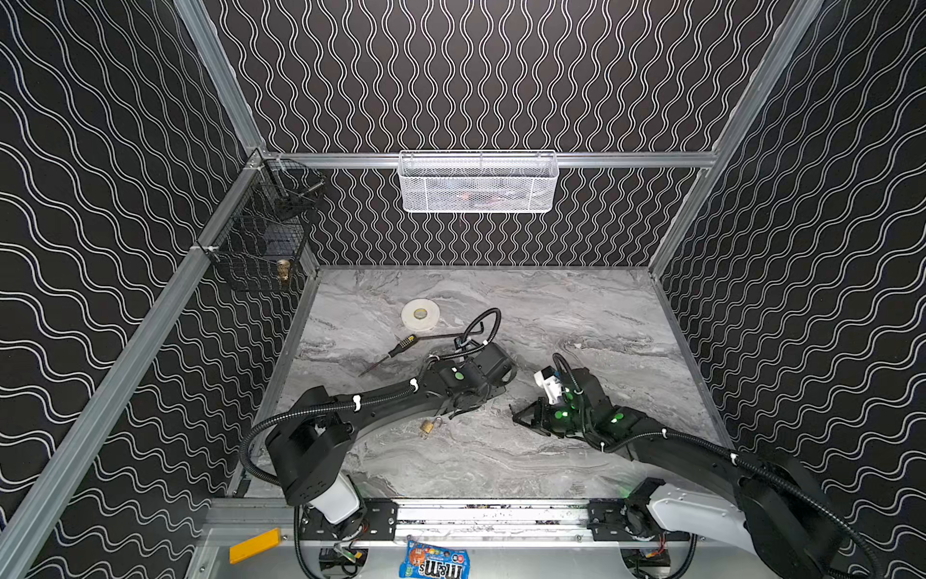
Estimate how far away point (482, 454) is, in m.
0.85
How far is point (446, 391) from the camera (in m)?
0.57
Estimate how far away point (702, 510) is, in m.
0.55
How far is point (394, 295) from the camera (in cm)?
115.2
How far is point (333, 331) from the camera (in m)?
1.07
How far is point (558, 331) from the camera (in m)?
1.05
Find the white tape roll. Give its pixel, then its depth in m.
(421, 315), 1.086 m
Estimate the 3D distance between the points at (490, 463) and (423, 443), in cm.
16.4
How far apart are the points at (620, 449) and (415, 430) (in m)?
0.47
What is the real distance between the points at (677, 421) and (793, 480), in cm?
48.3
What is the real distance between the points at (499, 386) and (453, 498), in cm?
27.4
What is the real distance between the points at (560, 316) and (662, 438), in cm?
58.1
